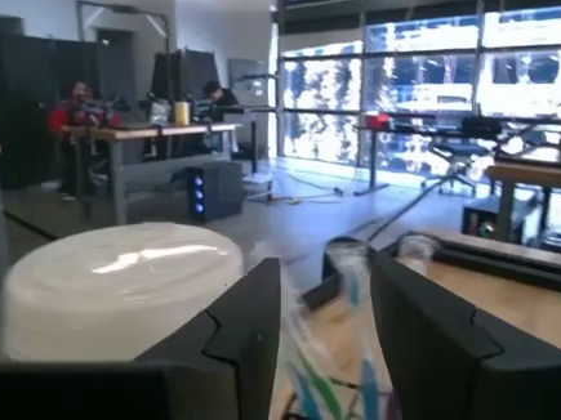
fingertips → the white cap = 0.100 m
